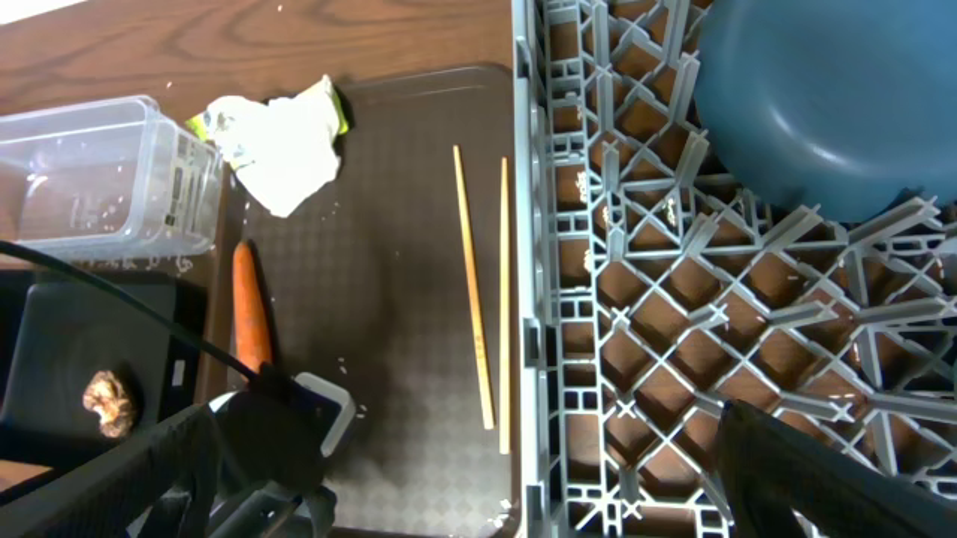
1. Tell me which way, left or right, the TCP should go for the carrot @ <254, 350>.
left
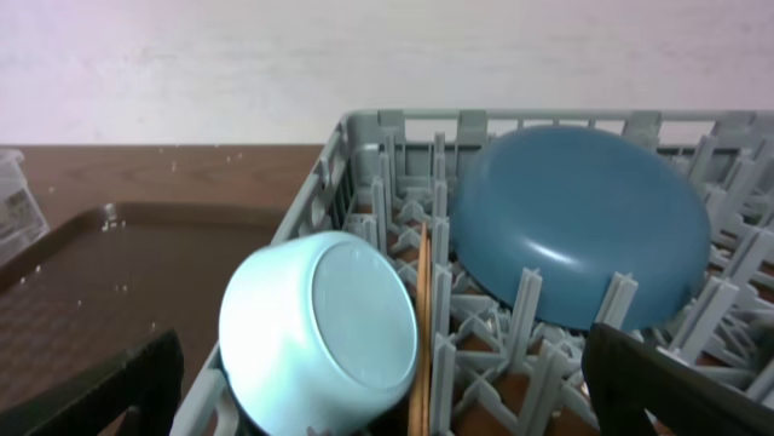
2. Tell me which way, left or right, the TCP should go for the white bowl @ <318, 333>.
left
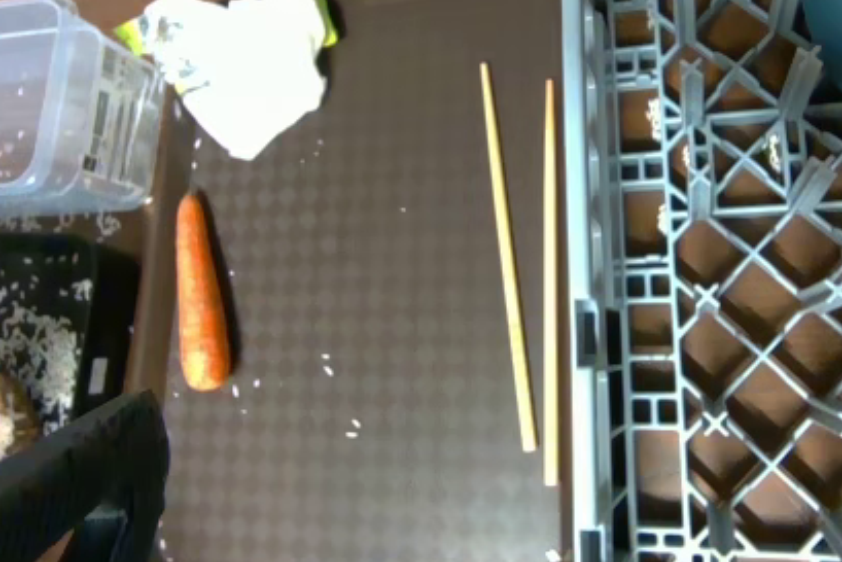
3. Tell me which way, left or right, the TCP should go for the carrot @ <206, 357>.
left
